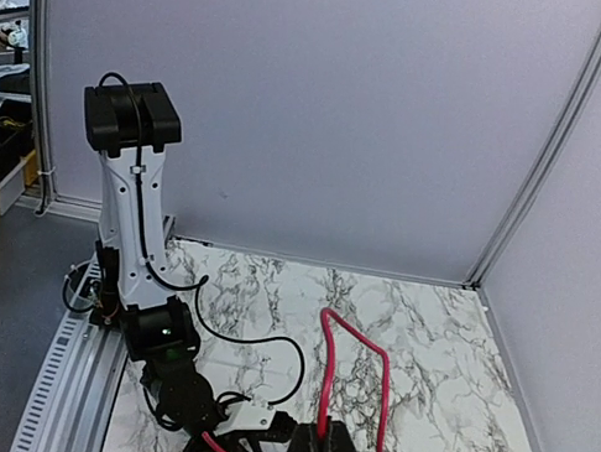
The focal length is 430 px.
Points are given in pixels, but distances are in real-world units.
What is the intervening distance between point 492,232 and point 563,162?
0.246 meters

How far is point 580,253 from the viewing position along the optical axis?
660 millimetres

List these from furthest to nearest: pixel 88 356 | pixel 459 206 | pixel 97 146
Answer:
pixel 459 206, pixel 88 356, pixel 97 146

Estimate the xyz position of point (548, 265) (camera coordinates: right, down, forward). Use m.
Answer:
(0.490, 0.079, 0.744)

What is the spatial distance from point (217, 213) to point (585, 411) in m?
0.801

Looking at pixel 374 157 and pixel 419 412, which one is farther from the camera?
pixel 374 157

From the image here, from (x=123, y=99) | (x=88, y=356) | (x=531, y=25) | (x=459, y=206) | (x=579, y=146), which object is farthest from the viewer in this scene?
(x=459, y=206)

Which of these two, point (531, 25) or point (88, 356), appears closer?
point (88, 356)

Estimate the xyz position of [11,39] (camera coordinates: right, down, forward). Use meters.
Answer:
(-0.645, -0.410, 0.735)

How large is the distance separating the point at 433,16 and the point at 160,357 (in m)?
0.662

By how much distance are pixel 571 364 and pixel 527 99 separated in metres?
0.508

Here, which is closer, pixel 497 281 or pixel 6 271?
pixel 6 271

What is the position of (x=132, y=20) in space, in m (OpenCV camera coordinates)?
(-0.294, -0.355, 0.645)

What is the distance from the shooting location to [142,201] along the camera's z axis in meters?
0.411

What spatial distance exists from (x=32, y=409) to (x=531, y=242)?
0.961 m

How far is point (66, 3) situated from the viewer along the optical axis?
61.3cm

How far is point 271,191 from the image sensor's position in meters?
0.856

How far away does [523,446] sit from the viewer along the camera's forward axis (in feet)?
2.035

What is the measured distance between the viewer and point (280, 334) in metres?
0.723

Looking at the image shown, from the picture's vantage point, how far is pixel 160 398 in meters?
0.382

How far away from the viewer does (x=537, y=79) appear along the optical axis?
2.318 ft

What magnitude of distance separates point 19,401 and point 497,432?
78.0cm

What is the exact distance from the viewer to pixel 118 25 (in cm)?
64.9
